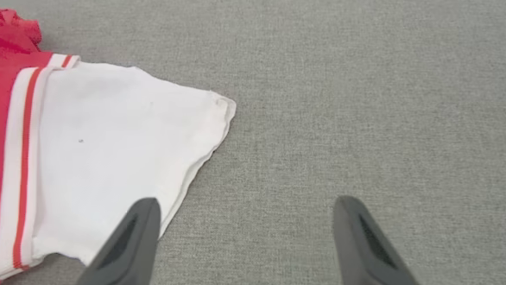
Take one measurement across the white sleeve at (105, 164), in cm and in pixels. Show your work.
True span: about 8.9 cm
Endpoints: (38, 160), (196, 171)
Span in pixels = sqrt((196 - 38)^2 + (171 - 160)^2) = 158 px
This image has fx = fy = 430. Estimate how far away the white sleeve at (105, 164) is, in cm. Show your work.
Depth = focal length * true span / span in pixels = 430 * 8.9 / 158 = 24.2 cm
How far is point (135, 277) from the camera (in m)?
0.087
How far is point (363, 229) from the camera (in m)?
0.094
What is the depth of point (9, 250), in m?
0.210
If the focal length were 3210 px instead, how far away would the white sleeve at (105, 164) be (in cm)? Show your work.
Depth = focal length * true span / span in pixels = 3210 * 8.9 / 158 = 180.8 cm
